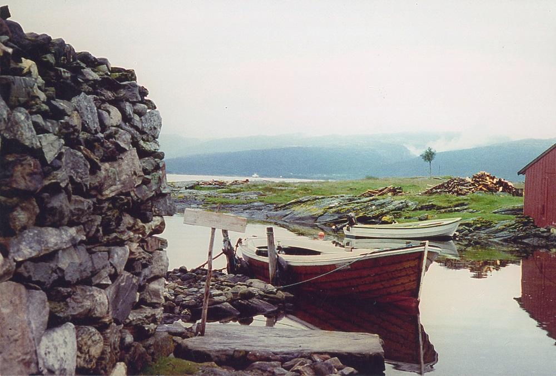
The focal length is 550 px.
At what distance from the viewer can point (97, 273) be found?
20.9 feet

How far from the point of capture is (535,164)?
1347 inches

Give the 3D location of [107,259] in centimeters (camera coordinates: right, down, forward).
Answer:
(-204, 85, 656)

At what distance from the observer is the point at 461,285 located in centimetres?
1959

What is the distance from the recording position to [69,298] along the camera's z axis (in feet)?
18.8

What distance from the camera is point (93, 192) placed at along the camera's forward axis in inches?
251

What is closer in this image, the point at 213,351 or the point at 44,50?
the point at 44,50

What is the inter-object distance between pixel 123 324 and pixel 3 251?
8.89 ft

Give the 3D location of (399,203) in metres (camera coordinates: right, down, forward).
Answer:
(10.27, 1.29, 46.53)

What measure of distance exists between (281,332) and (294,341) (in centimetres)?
57

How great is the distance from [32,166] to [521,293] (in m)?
17.1

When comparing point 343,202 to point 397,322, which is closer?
point 397,322

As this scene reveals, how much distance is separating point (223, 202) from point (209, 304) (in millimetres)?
46670

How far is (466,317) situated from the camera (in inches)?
589

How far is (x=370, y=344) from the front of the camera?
9.73m

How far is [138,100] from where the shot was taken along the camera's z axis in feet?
25.2

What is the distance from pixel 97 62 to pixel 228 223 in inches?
139

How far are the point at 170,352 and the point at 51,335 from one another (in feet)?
11.7

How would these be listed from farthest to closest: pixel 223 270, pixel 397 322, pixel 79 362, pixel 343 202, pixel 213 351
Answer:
pixel 343 202
pixel 223 270
pixel 397 322
pixel 213 351
pixel 79 362

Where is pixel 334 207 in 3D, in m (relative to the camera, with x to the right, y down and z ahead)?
(5.19, 1.76, 50.59)

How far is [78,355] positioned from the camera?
5.82 m

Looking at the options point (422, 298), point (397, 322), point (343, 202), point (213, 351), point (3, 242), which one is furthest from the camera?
point (343, 202)

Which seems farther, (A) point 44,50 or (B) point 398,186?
(B) point 398,186
